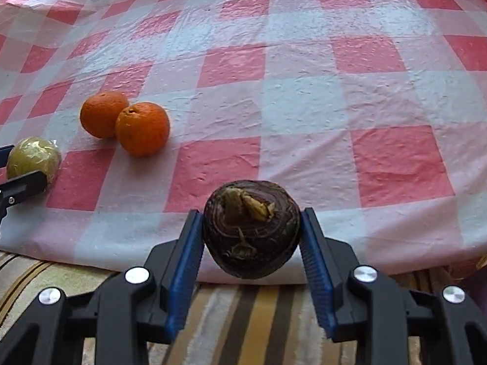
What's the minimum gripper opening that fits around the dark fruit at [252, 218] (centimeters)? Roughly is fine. It measures about 4 centimeters.
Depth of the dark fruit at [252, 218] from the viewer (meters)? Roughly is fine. Its depth is about 0.11 meters.
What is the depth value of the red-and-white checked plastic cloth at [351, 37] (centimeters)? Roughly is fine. Its depth is about 25 centimeters.
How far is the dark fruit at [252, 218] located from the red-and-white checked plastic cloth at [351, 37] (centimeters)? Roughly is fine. approx 21 centimeters
